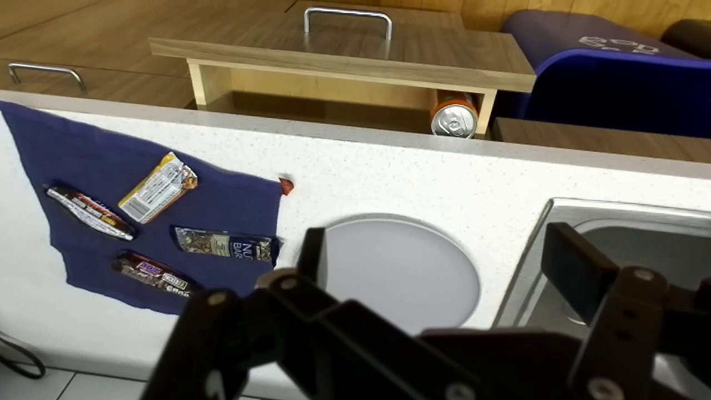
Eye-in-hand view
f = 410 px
### Grasp planning: width of the can seen at x=455, y=114? Report lengths in inches. Leave out the unit.
2.1

### Work out how far the can seen at x=455, y=114 is from the camera's viewpoint. Report lengths in inches. Leave out the unit.
18.8

### Between the can seen at x=455, y=114 and the drawer seen at x=122, y=86, how far is it? Report lengths in inches. Leave out the unit.
19.2

### Could you estimate how far the drawer seen at x=122, y=86 is from the camera? Report lengths in inches. Leave out the unit.
23.8

